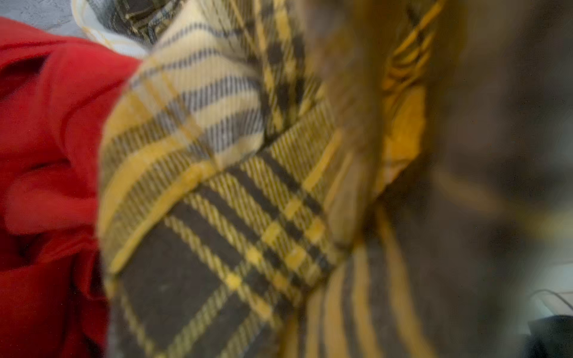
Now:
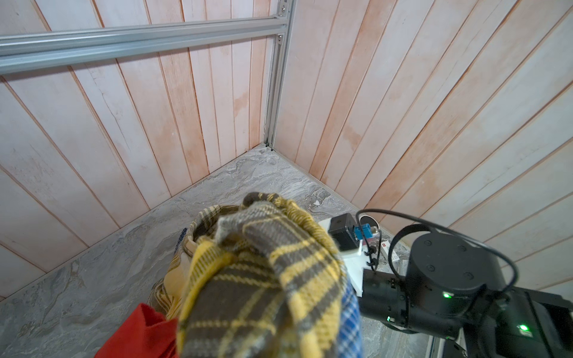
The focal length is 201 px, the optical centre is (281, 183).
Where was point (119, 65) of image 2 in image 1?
out of view
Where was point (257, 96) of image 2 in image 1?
out of view
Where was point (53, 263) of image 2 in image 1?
out of view
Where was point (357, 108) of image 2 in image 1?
out of view
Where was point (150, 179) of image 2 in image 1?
out of view
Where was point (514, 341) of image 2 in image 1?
moved
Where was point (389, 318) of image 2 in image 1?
moved
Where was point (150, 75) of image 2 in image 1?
out of view
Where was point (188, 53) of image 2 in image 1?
out of view
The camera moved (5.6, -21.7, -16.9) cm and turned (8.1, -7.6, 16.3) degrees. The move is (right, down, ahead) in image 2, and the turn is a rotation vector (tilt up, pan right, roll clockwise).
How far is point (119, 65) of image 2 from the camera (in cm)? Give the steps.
Same point in image 1: out of view, so can't triangulate
Depth by eye ~ 36.2 cm
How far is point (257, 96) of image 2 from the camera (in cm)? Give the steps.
Same point in image 1: out of view, so can't triangulate
Depth by eye ~ 67.8 cm
